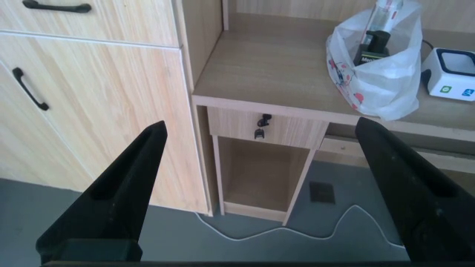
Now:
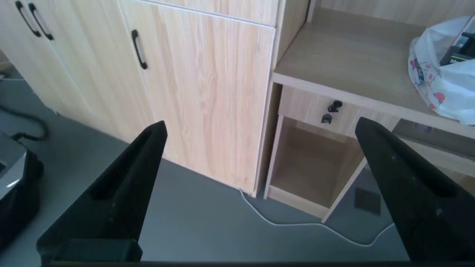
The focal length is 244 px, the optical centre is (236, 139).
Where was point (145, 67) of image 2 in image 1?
[46, 107]
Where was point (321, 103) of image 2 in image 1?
[250, 118]
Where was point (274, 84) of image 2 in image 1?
[198, 106]
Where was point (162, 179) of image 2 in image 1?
hidden
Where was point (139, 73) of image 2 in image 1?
[41, 115]
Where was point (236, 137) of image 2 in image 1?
[174, 164]
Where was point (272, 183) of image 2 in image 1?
[225, 199]
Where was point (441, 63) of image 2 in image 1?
[354, 62]
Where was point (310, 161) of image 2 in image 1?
[261, 166]
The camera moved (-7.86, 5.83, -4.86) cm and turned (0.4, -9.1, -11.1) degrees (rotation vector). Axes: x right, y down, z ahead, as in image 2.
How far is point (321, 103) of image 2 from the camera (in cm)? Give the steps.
In image 1: (250, 118)
Lens distortion: small
Corrected for the turn = (250, 118) rotated by (-0.4, 9.1, 11.1) degrees = (293, 126)
Parallax in x = 293 - 321 = -28 px
Pixels from centre = 293 - 236 = 57 px
Depth = (focal length · move right - pixels from centre · move ahead) / parallax = (244 · (-7.86) - 57 · (-4.86)) / (-28) = (-1917.84 - (-277.02)) / (-28) = -1640.82 / (-28) = 58.6 cm
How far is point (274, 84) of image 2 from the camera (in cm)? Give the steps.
In image 1: (198, 106)
Lens distortion: small
Corrected for the turn = (198, 106) rotated by (-0.4, 9.1, 11.1) degrees = (244, 105)
Parallax in x = 244 - 274 = -30 px
Pixels from centre = 244 - 236 = 8 px
Depth = (focal length · move right - pixels from centre · move ahead) / parallax = (244 · (-7.86) - 8 · (-4.86)) / (-30) = (-1917.84 - (-38.88)) / (-30) = -1878.96 / (-30) = 62.6 cm
